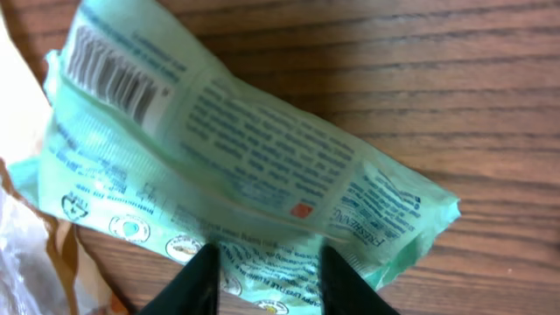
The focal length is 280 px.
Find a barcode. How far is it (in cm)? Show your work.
Position in the image: (101, 71)
Edge pixels: (73, 49), (148, 106)
Size in the image = √((148 − 73)² + (106 − 49)²) = 94 px
Real size ≈ 2.4 cm
Depth = focal length × real size ÷ size in the image = 280 × 2.4 ÷ 94 = 7.1 cm
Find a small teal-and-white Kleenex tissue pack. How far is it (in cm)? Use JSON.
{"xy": [184, 163], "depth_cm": 8.1}
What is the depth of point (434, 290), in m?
0.116
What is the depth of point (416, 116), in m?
0.093
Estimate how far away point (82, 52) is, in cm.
7.3
